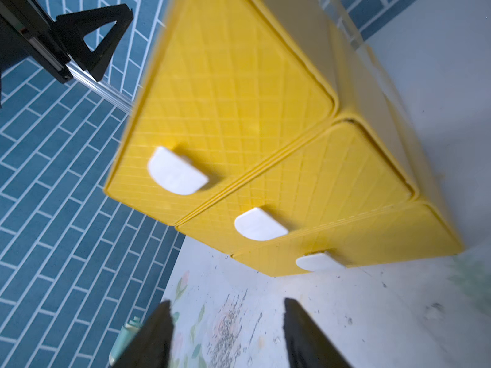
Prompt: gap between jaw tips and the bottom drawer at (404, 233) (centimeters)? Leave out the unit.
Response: 13.5

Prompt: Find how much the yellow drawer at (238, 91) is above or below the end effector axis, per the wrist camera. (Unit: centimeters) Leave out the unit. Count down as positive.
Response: -8.4

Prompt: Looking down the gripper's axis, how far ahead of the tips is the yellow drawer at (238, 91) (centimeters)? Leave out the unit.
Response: 3.7

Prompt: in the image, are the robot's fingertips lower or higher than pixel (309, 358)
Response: higher

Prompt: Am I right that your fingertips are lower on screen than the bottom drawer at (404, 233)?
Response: yes

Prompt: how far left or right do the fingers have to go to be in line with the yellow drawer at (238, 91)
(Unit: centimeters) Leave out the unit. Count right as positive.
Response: 0.6

